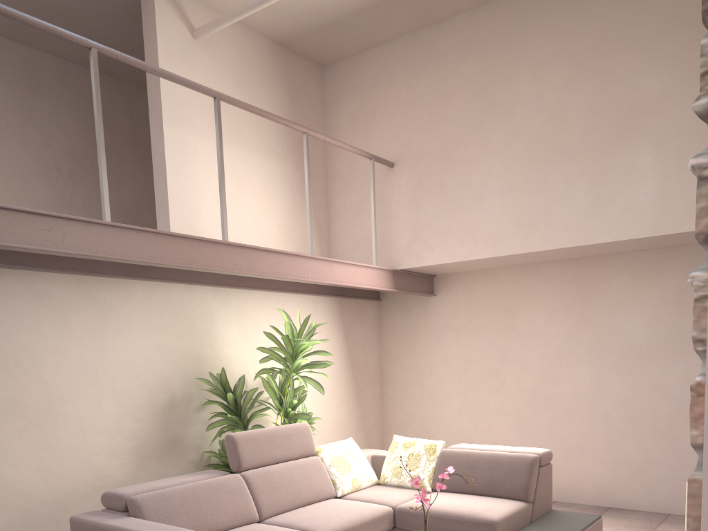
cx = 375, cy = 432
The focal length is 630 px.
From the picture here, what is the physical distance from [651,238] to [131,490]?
13.3ft

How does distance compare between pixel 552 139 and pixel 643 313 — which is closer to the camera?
pixel 552 139

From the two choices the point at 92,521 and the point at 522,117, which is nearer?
the point at 92,521

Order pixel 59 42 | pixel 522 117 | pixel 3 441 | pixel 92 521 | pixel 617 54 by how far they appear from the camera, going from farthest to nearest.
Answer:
pixel 59 42 → pixel 522 117 → pixel 617 54 → pixel 3 441 → pixel 92 521

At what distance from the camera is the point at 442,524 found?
13.7 feet

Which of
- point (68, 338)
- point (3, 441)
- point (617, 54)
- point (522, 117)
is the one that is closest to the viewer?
point (3, 441)

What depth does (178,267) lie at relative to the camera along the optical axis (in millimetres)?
3974

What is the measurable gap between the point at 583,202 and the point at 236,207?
2.85m

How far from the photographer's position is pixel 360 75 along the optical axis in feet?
19.4

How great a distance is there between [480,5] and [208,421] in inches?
160

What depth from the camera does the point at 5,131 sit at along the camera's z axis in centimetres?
545

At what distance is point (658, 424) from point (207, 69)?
475 centimetres

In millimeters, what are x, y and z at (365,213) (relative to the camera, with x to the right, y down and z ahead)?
(-95, -2125, 6064)

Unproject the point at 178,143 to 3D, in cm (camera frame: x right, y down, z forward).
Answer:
(-153, -225, 487)

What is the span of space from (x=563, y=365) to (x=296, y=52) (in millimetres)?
3826

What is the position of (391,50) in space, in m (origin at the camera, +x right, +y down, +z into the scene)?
(0.15, -3.48, 5.69)

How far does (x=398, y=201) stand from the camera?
5.83m

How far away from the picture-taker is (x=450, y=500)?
174 inches

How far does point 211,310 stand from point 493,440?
299 cm

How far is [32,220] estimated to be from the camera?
10.6 feet

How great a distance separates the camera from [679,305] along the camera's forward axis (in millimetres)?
5160

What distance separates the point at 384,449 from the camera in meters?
7.10

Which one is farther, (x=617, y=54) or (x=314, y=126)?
(x=314, y=126)
